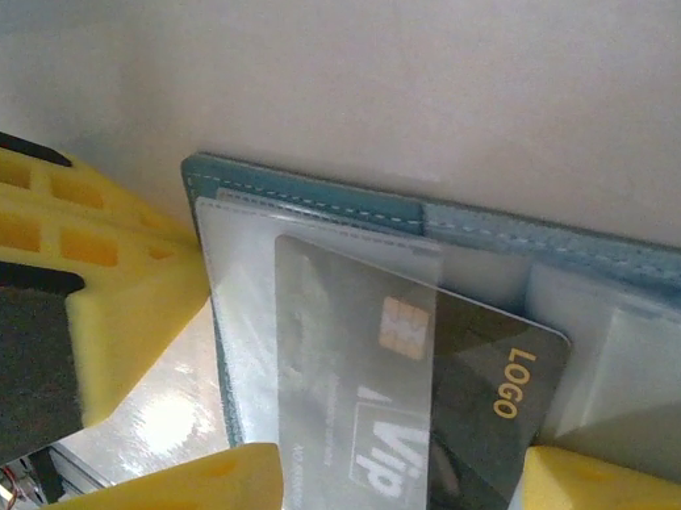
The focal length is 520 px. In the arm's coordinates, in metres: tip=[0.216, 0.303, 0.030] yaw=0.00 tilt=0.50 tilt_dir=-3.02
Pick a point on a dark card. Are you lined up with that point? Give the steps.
Dark card: pixel (477, 416)
Spot straight below the gripper: (427, 432)
Gap right in the image ≈ 0.009 m
Gap up in the image ≈ 0.008 m
Image right, in the arm's axes = (cos(yaw), sin(yaw)) = (cos(0.00), sin(0.00)) = (1.000, 0.000)
Image up, in the arm's axes = (-sin(yaw), cos(yaw)) = (0.000, 1.000)
Move = gap right × image right + gap up × image up = 0.009 × (1.000, 0.000) + 0.008 × (0.000, 1.000) = (0.009, 0.008) m
New position = tip + move = (0.216, 0.303) + (0.009, 0.008) = (0.225, 0.311) m
Length of the move = √(0.009² + 0.008²) = 0.012 m
Lined up (within 0.02 m)? 0.012 < 0.02, so yes
